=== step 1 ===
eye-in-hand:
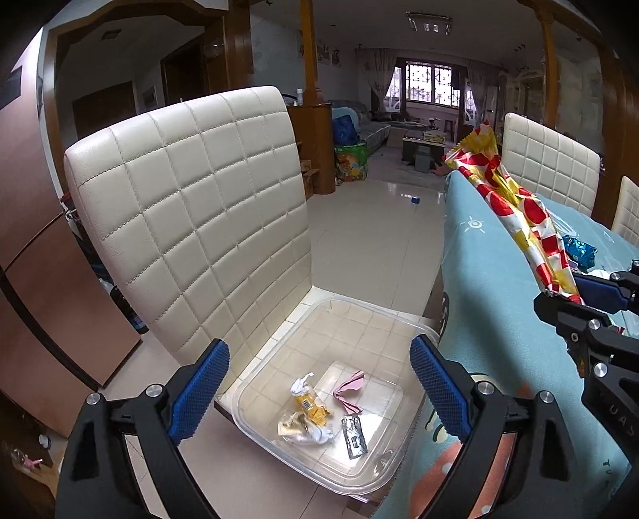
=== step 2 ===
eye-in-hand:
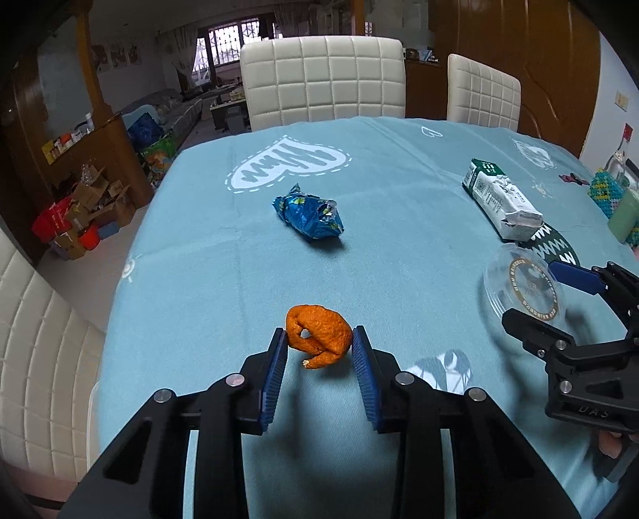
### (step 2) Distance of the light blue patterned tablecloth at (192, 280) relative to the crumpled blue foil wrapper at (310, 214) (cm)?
11.5cm.

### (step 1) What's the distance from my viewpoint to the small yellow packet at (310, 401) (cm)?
36.6cm.

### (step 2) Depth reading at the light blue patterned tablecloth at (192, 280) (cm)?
19.1cm.

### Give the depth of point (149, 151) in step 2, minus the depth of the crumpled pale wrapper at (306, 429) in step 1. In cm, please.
136.1cm.

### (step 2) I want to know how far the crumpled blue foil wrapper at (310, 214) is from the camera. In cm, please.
18.3cm.

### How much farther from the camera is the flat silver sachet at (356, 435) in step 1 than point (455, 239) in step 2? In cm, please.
13.6cm.

